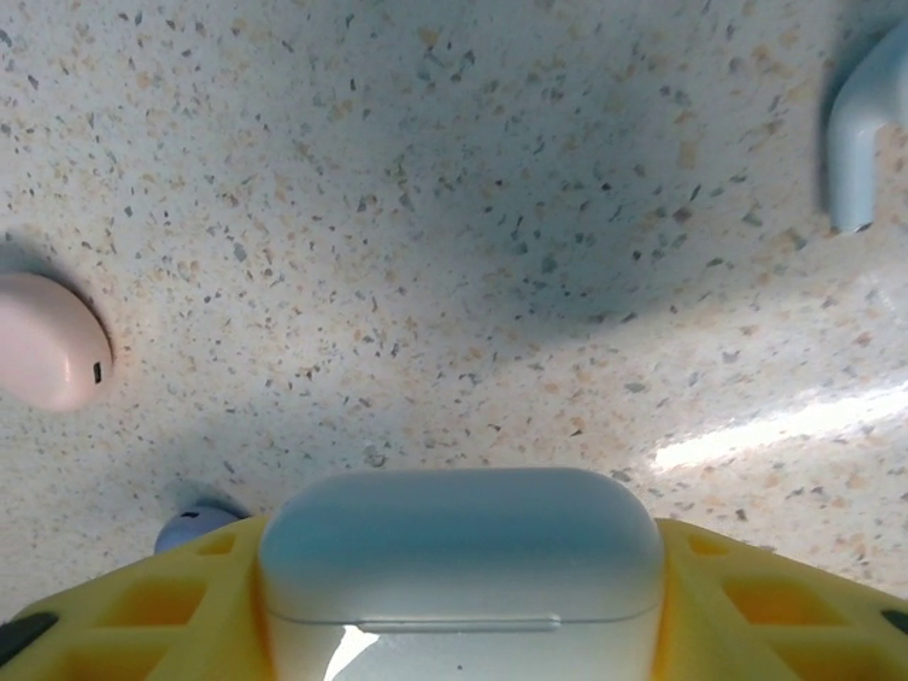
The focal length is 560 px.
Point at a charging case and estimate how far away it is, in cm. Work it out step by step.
Position in the image: (461, 575)
Endpoints: (261, 575), (663, 575)
Size in pixels = 663 - 261 = 402 px
True size: about 5.2 cm
Depth = focal length * true size / size in pixels = 560 * 5.2 / 402 = 7.2 cm
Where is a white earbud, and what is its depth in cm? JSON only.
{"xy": [54, 351], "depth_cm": 17.4}
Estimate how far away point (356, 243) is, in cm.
13.9
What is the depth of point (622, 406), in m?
0.133
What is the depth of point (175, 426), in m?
0.199
